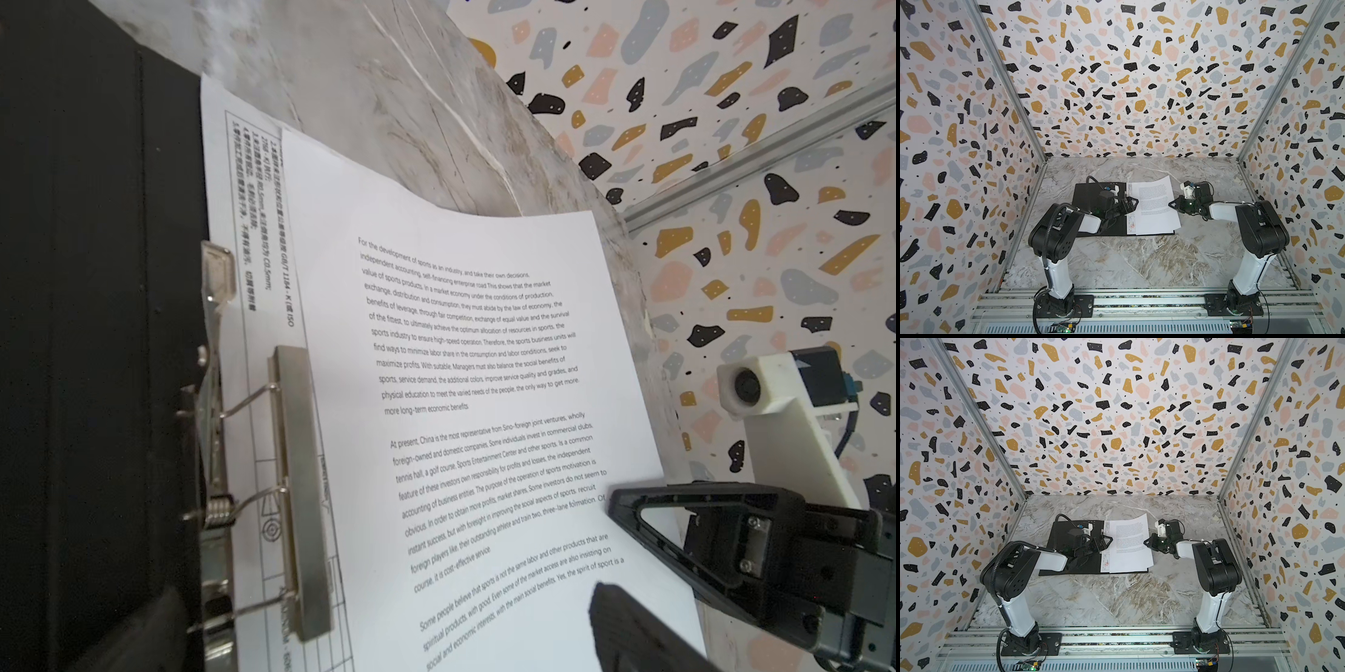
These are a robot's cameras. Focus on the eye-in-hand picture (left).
Q: Horizontally speaking, is the text sheet at x=476, y=377 right of the tool tip?
A: Yes
Q: Horizontally speaking, is the drawing sheet at x=257, y=327 right of the tool tip?
A: No
Q: How far ahead of the fingertips, in the direction they point, is the text sheet at x=476, y=377? Give it in m. Leave out the unit.
A: 0.127
